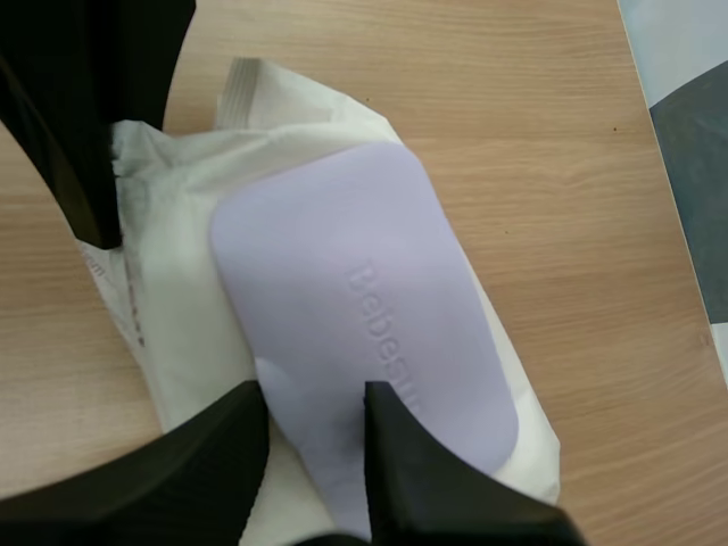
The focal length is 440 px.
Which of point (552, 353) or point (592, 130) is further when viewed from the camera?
point (592, 130)

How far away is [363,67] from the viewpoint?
9.55 inches

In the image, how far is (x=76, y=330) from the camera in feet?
0.584

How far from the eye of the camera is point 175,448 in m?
0.078

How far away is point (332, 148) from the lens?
128mm

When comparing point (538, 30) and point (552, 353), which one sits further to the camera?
point (538, 30)

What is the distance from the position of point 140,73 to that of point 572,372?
24.1 cm

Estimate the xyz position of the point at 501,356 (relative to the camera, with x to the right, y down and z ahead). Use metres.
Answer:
(0.044, 0.026, 0.143)

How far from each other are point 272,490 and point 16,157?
17.4 centimetres

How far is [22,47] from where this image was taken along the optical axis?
0.094 m

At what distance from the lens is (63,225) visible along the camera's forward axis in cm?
18.4

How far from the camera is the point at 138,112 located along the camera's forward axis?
0.398 feet

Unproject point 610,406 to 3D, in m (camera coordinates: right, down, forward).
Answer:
(0.137, 0.073, 0.246)

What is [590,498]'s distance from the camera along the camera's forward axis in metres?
0.231

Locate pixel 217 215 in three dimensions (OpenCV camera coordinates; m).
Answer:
(-0.041, -0.017, 0.123)

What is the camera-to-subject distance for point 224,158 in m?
0.124

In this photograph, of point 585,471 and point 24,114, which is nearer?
point 24,114

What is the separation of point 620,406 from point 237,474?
23.2 cm

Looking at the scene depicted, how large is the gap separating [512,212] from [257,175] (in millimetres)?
173

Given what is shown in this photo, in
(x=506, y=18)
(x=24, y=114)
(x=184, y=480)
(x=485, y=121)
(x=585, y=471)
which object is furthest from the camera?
(x=506, y=18)

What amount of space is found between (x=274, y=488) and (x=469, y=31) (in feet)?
0.896

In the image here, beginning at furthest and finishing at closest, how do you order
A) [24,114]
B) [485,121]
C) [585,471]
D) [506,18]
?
1. [506,18]
2. [485,121]
3. [585,471]
4. [24,114]

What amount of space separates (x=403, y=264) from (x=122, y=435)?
0.444 feet
